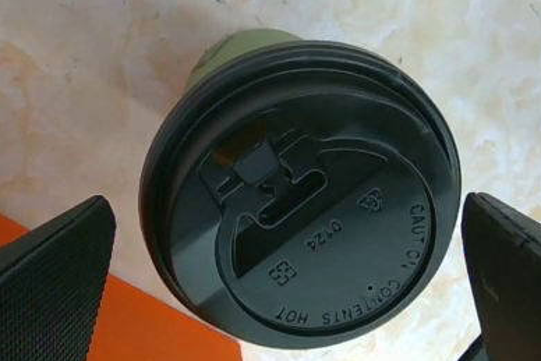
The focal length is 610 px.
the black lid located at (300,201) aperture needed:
7.9 cm
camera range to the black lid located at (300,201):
14.3 cm
